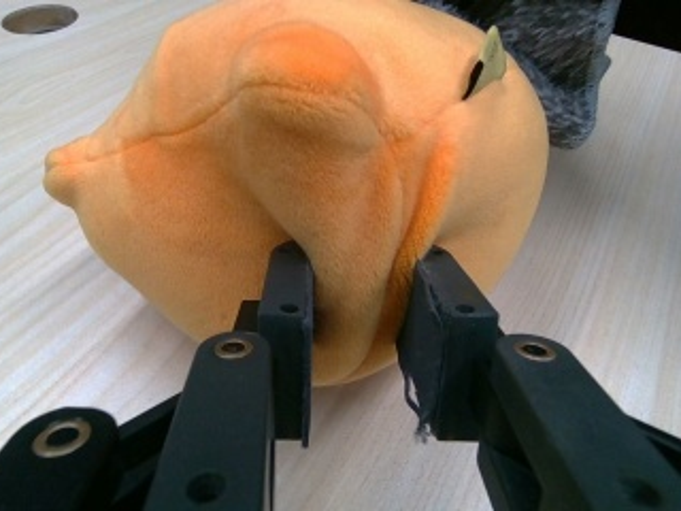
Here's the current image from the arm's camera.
farthest of the orange plush @ x=335, y=182 and the spot at x=177, y=271 ... the spot at x=177, y=271
farther target (the spot at x=477, y=473, the spot at x=301, y=139) ... the spot at x=477, y=473
the spot at x=288, y=111 distance to camera ... 0.075 m
camera-to-spot at x=84, y=165 distance ... 0.106 m
camera range to the spot at x=316, y=469 ... 0.137 m
the spot at x=41, y=50 depth (from camera) ... 0.288 m
3D dist the spot at x=177, y=271 to the spot at x=84, y=165 ... 0.035 m
